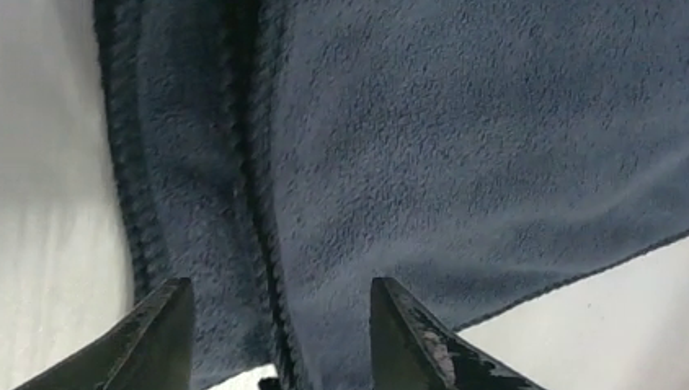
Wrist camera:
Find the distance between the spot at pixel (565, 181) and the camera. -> Around 9.2 inches.
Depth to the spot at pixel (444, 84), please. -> It's roughly 7.1 inches from the lens.
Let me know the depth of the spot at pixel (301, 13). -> 5.4 inches from the camera.
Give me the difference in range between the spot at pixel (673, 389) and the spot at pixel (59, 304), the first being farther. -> It's 11.7 inches farther away.
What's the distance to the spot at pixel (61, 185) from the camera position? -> I'd say 5.7 inches.
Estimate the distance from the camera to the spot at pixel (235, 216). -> Looks like 6.5 inches.
